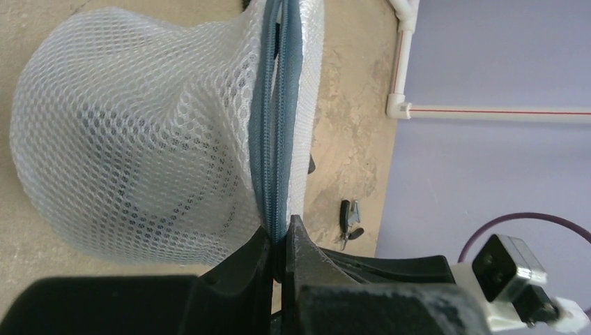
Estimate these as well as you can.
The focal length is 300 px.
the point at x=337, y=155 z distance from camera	48.4 centimetres
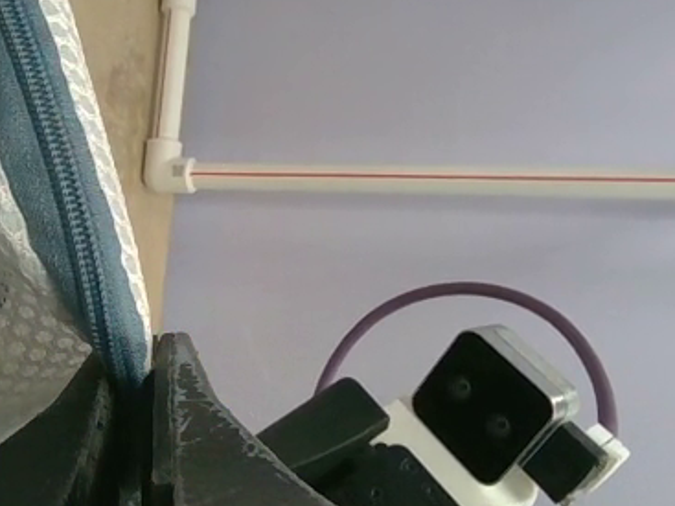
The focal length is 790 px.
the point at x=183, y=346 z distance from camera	13.6 centimetres
